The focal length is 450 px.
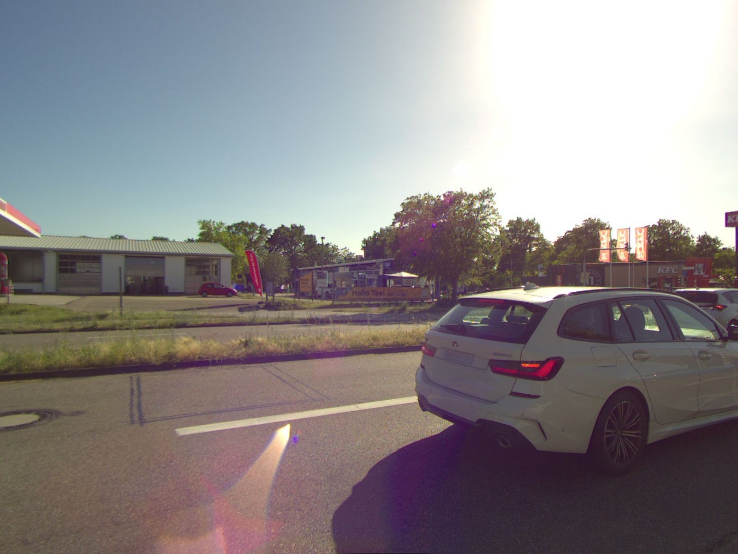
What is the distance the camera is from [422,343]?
423cm

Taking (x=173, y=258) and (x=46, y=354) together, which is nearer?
(x=46, y=354)

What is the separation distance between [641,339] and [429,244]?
26153 mm

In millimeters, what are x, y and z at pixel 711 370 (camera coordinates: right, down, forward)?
(3249, 850, 4130)

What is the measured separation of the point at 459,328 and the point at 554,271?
212 ft

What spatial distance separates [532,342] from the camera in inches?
132

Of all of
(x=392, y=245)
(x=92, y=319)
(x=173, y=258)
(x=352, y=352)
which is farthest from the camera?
(x=173, y=258)

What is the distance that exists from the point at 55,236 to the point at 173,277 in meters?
13.6

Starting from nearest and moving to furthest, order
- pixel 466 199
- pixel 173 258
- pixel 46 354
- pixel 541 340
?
pixel 541 340
pixel 46 354
pixel 466 199
pixel 173 258

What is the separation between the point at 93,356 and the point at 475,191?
1168 inches

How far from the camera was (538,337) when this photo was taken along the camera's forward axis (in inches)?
133

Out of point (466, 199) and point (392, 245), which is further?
point (466, 199)

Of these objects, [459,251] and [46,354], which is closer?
[46,354]

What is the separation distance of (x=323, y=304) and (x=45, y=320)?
1665 centimetres

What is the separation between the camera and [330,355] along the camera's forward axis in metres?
8.95

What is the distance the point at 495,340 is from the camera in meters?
3.41

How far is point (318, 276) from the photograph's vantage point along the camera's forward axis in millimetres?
35533

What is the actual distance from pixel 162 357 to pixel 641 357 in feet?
23.6

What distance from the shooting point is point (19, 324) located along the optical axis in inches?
682

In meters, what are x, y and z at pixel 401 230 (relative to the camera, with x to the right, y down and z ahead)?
(2.48, -3.37, 33.84)

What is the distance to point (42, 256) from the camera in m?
47.7

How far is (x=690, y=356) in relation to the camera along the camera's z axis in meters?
4.01

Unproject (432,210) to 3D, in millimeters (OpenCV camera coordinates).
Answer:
(4571, -4527, 32067)
